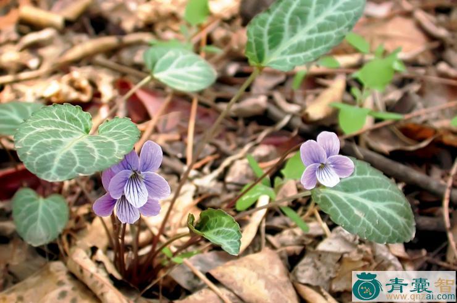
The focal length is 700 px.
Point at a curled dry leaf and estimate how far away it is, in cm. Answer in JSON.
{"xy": [325, 100], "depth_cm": 29.3}
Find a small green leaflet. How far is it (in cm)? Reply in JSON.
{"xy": [71, 143], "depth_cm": 18.6}
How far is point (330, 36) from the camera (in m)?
0.22
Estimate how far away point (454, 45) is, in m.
0.34
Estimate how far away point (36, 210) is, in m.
0.23
